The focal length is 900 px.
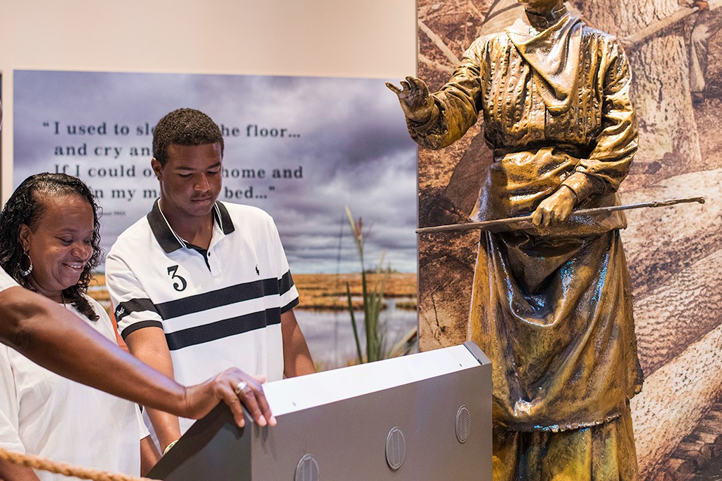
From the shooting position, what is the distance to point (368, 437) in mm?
2124

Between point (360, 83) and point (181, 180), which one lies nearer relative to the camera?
point (181, 180)

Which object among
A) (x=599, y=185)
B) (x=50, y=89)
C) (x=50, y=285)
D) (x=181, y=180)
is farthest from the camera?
(x=50, y=89)

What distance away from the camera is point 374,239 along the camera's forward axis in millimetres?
4842

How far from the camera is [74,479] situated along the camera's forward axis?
2187 mm

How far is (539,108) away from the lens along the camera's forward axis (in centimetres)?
344

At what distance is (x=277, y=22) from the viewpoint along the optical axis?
4713 millimetres

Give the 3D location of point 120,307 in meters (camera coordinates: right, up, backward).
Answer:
(-0.73, -0.20, -2.69)

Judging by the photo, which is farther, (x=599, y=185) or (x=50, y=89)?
(x=50, y=89)

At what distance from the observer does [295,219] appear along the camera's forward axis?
4758 millimetres

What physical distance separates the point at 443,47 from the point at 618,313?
179cm

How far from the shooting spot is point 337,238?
4.80m

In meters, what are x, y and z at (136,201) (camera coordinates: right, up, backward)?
(-1.15, 0.20, -4.56)

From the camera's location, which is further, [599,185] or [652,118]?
[652,118]

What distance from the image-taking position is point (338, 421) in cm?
199

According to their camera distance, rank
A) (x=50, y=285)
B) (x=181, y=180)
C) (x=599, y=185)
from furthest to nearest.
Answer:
(x=599, y=185) > (x=181, y=180) > (x=50, y=285)

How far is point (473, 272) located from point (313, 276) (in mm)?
993

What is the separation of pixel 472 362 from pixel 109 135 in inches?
96.8

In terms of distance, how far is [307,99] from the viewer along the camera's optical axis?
4743 mm

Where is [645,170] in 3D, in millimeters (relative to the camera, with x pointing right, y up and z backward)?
(1439, 353, -4666)

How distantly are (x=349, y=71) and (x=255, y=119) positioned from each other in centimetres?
57

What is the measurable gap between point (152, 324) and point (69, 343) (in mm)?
1044

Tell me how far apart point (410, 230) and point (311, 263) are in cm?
58
